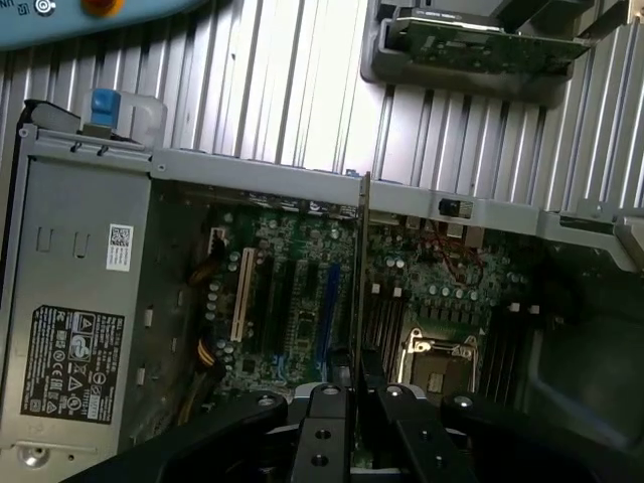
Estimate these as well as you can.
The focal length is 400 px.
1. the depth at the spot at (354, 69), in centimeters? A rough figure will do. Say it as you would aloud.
Thirty-nine centimetres.
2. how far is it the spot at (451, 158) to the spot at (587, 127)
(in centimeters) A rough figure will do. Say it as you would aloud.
Fifteen centimetres.
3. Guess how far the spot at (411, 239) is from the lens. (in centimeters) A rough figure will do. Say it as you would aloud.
Thirty-eight centimetres.
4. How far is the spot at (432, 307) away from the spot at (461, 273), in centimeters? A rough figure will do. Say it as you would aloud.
Four centimetres.
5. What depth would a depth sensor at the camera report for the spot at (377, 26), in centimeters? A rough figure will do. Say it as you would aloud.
Thirty-eight centimetres.
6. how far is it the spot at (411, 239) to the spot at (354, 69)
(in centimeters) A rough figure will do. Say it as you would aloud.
Eighteen centimetres.
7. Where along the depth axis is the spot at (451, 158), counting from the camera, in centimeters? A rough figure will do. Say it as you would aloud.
Forty centimetres.
